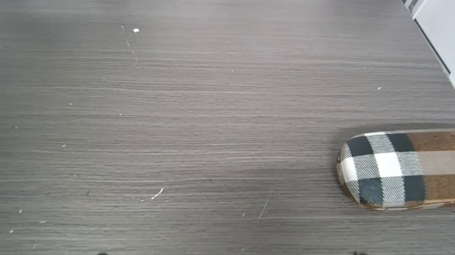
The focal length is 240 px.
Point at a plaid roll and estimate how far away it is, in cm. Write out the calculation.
Location: (447, 166)
Opposite edges: (431, 130), (434, 207)
Size in the image = √((434 − 431)² + (207 − 130)²) = 77 px
Actual size ≈ 6.0 cm
Distance = focal length × actual size / size in the image = 240 × 6.0 / 77 = 18.7 cm
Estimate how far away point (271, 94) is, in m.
0.267
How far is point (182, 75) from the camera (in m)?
0.277
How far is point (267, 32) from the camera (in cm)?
32.8
